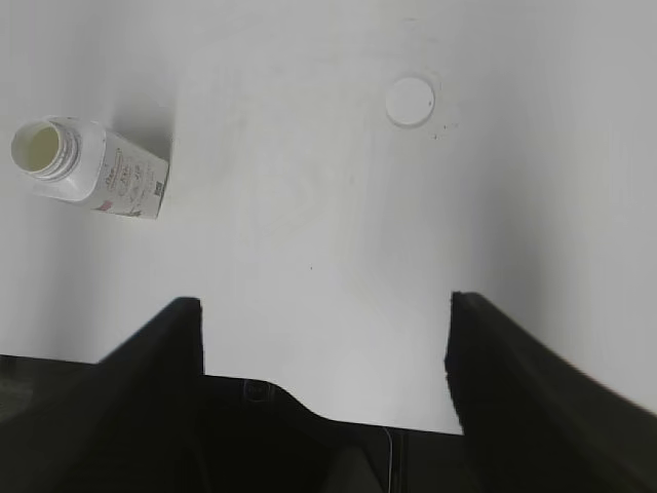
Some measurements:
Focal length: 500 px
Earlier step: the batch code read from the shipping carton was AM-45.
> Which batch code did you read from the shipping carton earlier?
The batch code I read from the shipping carton was AM-45.
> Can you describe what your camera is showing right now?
An open white bottle and a separate round white cap sit on a white table, with two dark gripper fingers at the bottom of the view.
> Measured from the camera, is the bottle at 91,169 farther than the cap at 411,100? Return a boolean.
false
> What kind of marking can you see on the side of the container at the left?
It has a label with printed text and some reddish marks.
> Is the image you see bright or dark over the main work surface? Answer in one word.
Bright.
